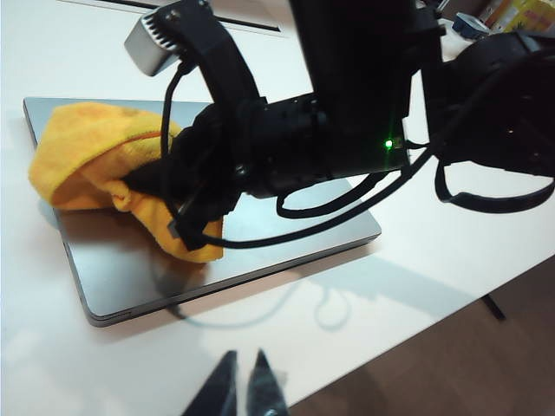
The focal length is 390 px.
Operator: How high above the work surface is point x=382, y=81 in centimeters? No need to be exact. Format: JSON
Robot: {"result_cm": 22}
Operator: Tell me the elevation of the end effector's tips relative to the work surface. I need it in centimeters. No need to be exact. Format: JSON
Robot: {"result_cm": 21}
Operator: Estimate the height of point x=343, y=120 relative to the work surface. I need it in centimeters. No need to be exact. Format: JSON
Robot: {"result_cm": 20}
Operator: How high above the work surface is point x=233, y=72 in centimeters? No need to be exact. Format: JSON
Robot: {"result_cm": 18}
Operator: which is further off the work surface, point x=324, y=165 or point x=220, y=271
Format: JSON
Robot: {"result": "point x=324, y=165"}
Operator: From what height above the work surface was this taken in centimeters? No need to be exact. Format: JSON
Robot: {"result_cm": 30}
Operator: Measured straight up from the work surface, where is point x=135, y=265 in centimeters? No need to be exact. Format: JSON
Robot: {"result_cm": 2}
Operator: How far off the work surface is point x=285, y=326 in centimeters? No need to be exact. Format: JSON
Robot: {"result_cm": 0}
